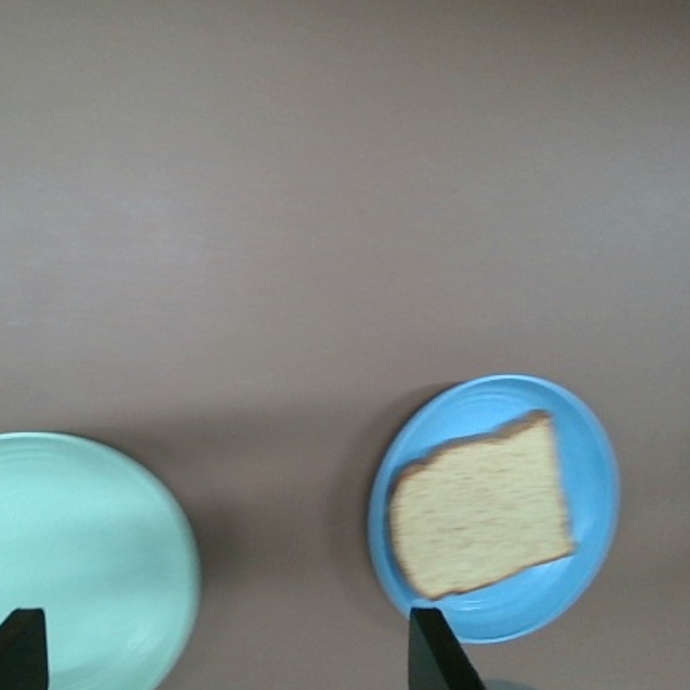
- Measure the sideways offset of the pale mint-green plate at (x=0, y=523) from the jaws. Answer in a sentence.
- Taken left-right from the claw, the pale mint-green plate at (x=0, y=523) is located 15.5 centimeters left.
- Measure the sideways offset of the bread at (x=477, y=515) from the jaws. Answer in a sentence.
- Taken left-right from the claw, the bread at (x=477, y=515) is located 16.3 centimeters right.
- Measure the sideways offset of the blue plate at (x=506, y=611) from the jaws. Answer in a sentence.
- Taken left-right from the claw, the blue plate at (x=506, y=611) is located 19.0 centimeters right.
- After going 40 centimeters forward, am I still short of the bread at (x=477, y=515)?
- No
